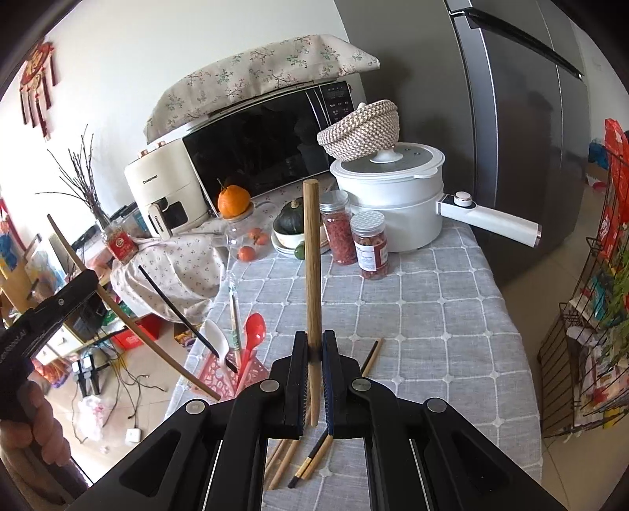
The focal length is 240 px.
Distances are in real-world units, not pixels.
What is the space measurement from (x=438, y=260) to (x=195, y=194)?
679 millimetres

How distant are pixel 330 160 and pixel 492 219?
1.443 ft

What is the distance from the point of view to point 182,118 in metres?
0.40

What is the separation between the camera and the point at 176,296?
71.0cm

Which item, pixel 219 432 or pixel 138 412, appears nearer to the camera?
pixel 219 432

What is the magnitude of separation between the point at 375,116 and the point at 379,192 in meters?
0.14

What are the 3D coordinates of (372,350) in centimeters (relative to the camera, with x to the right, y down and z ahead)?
(8.3, 11.0, 34.1)

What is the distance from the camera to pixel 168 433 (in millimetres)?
51

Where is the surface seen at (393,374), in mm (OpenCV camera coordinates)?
(107, 136, 305)

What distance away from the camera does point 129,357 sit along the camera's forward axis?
2.943 feet

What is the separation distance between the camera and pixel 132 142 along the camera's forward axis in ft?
2.03

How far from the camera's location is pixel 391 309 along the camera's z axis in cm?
38.7

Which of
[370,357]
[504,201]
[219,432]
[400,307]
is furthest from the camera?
[504,201]

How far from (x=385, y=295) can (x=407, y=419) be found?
36.1 centimetres

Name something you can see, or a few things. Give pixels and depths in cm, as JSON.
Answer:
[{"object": "red spoon", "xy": [254, 337], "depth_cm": 26.0}, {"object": "goji jars", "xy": [342, 232], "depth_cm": 44.5}, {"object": "white spoon", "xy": [216, 341], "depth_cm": 28.8}, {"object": "grey checked tablecloth", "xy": [433, 299], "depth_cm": 37.4}, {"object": "pink utensil basket", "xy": [219, 373], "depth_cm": 30.2}]

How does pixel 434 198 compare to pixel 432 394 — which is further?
pixel 434 198

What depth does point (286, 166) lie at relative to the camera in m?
0.59

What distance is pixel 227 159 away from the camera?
533mm
